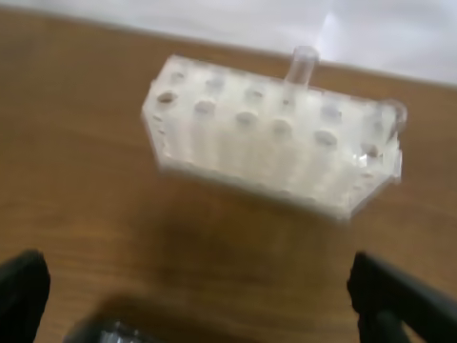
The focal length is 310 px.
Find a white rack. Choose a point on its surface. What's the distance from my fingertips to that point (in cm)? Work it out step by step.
Where the fingertips would meet: pixel (200, 267), depth ≈ 9.8 cm
White rack: pixel (265, 143), depth ≈ 22.2 cm
Forward = object depth − fingertip depth = 22.2 − 9.8 = 12.4 cm
Right of the fingertips ≈ 4.6 cm
Down from the fingertips ≈ -5.1 cm
Total distance = √(forward² + right² + down²) = √(12.4² + 4.6² + (-5.1)²) = 14.2 cm
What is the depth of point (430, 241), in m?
0.266
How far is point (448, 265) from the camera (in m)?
0.256
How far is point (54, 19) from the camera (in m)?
0.432
